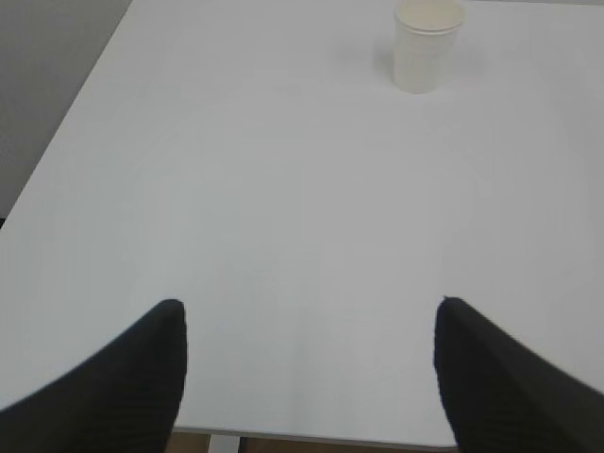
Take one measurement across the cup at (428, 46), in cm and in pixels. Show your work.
Physical span ≈ 6.3 cm
Opposite edges: (394, 45), (453, 47)
Span in pixels = √((453 − 394)² + (47 − 45)²) = 59 px
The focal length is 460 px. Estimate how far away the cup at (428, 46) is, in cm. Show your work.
Distance from the camera = focal length × physical span / span in pixels = 460 × 6.3 / 59 = 49.1 cm
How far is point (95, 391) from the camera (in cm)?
7.5
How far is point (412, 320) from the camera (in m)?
0.367
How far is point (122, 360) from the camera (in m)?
0.085
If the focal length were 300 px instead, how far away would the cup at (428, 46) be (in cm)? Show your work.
Distance from the camera = focal length × physical span / span in pixels = 300 × 6.3 / 59 = 32.0 cm
